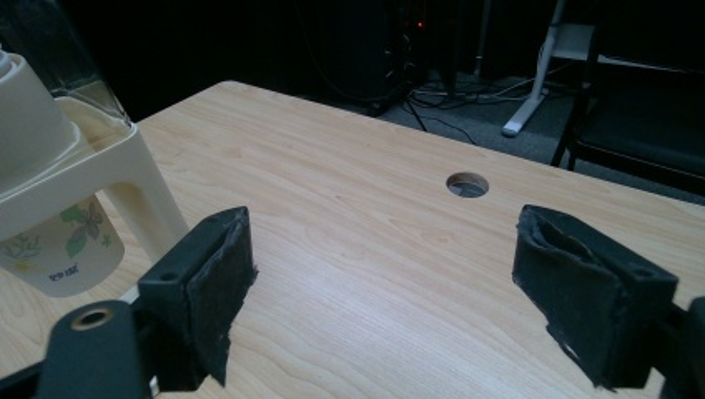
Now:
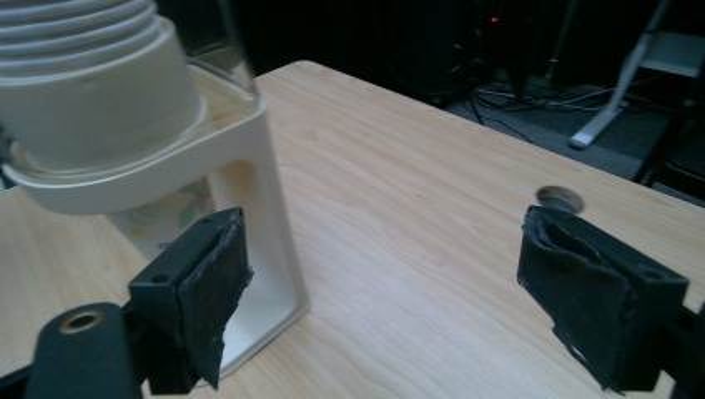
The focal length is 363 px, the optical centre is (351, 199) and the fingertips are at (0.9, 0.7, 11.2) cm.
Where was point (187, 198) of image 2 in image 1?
[73, 226]
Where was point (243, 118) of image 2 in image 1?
[118, 141]
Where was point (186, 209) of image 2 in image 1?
[73, 237]
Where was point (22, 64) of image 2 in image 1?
out of view
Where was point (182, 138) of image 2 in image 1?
[54, 164]
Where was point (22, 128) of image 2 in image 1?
out of view
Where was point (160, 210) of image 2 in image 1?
[41, 241]
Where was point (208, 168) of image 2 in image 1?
[86, 193]
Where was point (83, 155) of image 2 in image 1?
out of view
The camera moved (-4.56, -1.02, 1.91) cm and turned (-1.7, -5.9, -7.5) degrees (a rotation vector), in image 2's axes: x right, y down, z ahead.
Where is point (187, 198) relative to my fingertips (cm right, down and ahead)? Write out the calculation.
In image 1: (73, 226)
Lens distortion: small
Without the rotation = (73, 226) rotated by (1.7, 5.9, 7.5) degrees = (128, 182)
Parallax in x = 128 − 187 = -59 px
Pixels from centre = 128 − 351 = -223 px
Depth = (focal length × move right − pixels from centre × move ahead) / parallax = (363 × (-4.56) − (-223) × 1.91) / (-59) = (-1655.28 − (-425.93)) / (-59) = -1229.35 / (-59) = 20.8 cm
Right of the camera = (x − centre x) × depth / focal length = (187 − 351) × 20.8 / 363 = -9.4 cm
Down from the camera = (y − centre y) × depth / focal length = (198 − 199) × 20.8 / 363 = -0.1 cm
Offset = (right, down, depth) − fingertips = (-9.4, -0.1, 20.8) − (0.9, 0.7, 11.2) = (-10.3, -0.8, 9.6) cm
Between the fingers? no
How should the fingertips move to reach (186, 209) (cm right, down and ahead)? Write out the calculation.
In image 1: (73, 237)
Lens distortion: small
Without the rotation = (73, 237) rotated by (1.7, 5.9, 7.5) degrees = (127, 192)
Parallax in x = 127 − 186 = -59 px
Pixels from centre = 127 − 351 = -224 px
Depth = (focal length × move right − pixels from centre × move ahead) / parallax = (363 × (-4.56) − (-224) × 1.91) / (-59) = (-1655.28 − (-427.84)) / (-59) = -1227.44 / (-59) = 20.8 cm
Right of the camera = (x − centre x) × depth / focal length = (186 − 351) × 20.8 / 363 = -9.5 cm
Down from the camera = (y − centre y) × depth / focal length = (209 − 199) × 20.8 / 363 = 0.6 cm
Offset = (right, down, depth) − fingertips = (-9.5, 0.6, 20.8) − (0.9, 0.7, 11.2) = (-10.4, -0.1, 9.6) cm
Between the fingers? no
